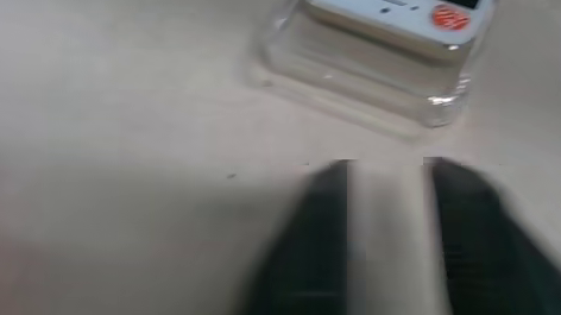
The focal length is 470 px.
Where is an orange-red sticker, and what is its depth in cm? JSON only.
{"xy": [448, 18], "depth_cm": 14.1}
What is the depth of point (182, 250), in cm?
10.7
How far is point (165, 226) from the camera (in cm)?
11.0
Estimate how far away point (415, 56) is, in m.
0.145
